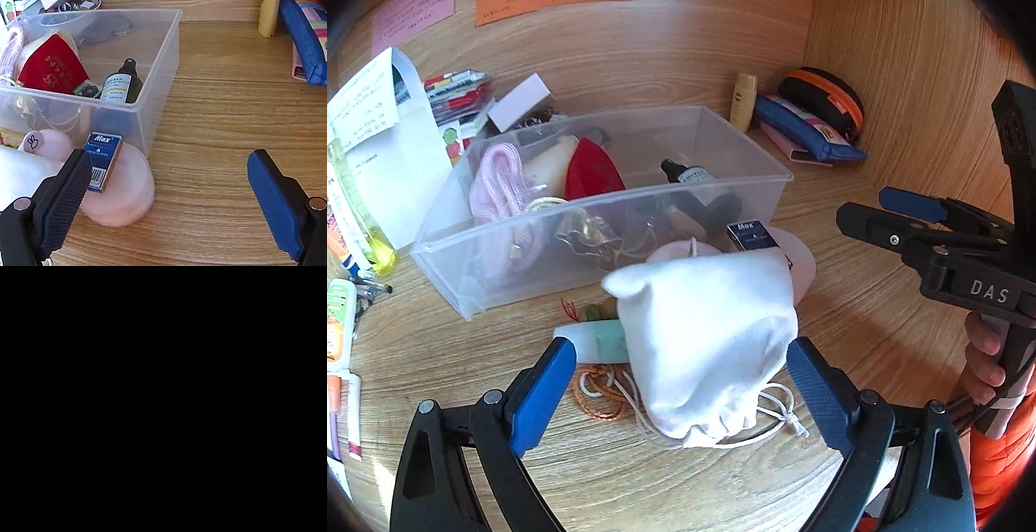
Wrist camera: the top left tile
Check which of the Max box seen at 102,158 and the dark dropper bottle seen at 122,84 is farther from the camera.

the dark dropper bottle

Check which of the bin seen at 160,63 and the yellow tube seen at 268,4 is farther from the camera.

the yellow tube

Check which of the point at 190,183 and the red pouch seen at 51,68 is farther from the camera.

the red pouch seen at 51,68

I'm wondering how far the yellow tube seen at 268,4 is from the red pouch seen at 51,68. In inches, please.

approx. 11.6 inches

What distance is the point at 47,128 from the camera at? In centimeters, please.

approx. 22.2 centimeters

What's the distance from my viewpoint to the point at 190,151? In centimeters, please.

approx. 22.2 centimeters

